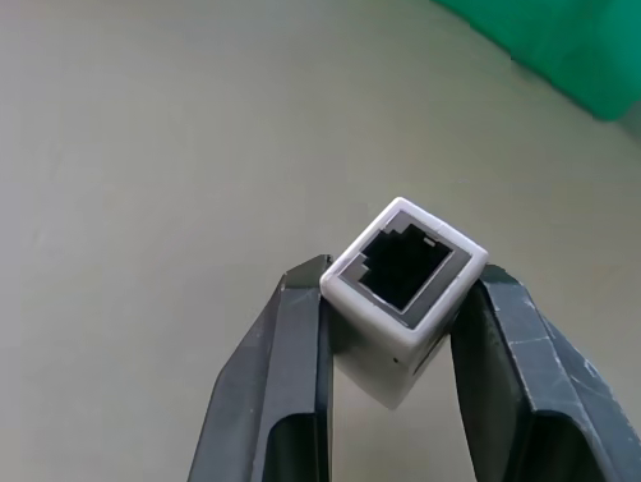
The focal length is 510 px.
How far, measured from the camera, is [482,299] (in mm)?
78

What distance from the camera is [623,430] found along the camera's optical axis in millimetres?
57

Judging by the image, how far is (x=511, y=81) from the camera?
7.38 inches

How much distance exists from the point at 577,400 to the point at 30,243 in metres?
0.114

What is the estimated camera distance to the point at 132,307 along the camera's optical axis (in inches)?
4.26

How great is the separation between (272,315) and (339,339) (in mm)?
17

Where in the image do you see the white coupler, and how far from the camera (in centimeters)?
(400, 288), 7.7 centimeters

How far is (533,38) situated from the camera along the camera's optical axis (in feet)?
0.604

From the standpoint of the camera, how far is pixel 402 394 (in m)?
0.089

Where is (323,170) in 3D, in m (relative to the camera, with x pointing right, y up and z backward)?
(0.001, 0.020, -0.144)

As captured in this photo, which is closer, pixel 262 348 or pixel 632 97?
pixel 262 348

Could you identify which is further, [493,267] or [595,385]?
[493,267]

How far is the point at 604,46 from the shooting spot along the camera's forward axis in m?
0.169

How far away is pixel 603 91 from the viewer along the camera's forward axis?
0.585 feet

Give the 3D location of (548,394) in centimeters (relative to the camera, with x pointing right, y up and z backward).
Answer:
(2.8, -1.9, -5.9)

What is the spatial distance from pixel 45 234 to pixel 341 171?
0.251 feet

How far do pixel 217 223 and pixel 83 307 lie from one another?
36 millimetres
